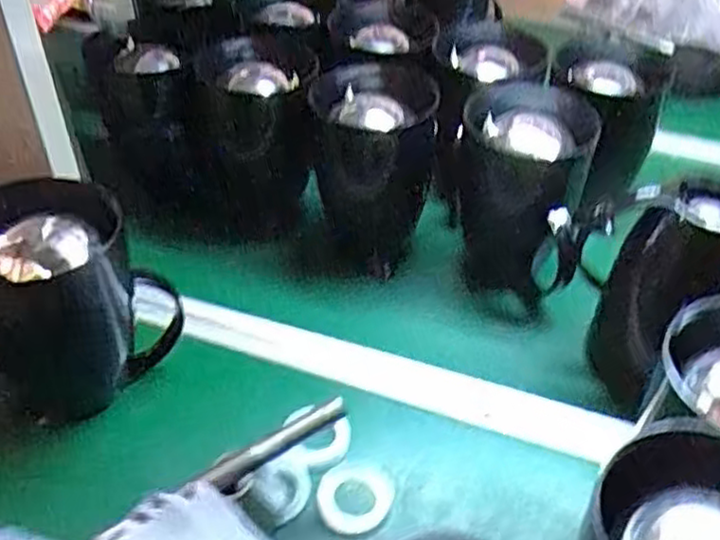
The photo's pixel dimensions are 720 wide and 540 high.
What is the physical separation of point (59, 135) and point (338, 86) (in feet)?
1.012

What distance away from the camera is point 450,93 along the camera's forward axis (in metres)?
0.843

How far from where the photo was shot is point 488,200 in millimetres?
803

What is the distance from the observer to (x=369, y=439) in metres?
0.640

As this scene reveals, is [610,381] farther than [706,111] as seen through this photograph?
No

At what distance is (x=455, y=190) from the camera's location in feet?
2.648

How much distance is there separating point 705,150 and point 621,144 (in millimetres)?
398

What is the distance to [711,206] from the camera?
1.995 feet

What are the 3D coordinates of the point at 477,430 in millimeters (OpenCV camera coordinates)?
(106, 144, 661)

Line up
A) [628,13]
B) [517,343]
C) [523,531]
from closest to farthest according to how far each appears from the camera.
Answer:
[523,531] → [517,343] → [628,13]

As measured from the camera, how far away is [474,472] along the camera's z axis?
62.7 cm

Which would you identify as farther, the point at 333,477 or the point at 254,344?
the point at 254,344

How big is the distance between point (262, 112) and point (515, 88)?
0.267m

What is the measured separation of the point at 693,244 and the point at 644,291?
0.218 ft

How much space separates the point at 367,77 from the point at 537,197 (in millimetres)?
227

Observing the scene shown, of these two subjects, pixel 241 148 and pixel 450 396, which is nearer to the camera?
pixel 450 396

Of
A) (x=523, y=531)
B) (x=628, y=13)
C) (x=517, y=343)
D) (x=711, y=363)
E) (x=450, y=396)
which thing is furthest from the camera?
(x=628, y=13)

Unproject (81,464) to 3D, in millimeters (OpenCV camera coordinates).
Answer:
(-291, 203, 786)

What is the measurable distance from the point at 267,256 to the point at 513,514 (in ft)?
1.487

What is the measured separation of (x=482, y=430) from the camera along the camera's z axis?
66.1cm

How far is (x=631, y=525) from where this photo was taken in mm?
425

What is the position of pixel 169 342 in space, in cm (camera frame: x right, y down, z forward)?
(-18.3, 6.9, 71.7)

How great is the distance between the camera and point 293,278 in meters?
0.957
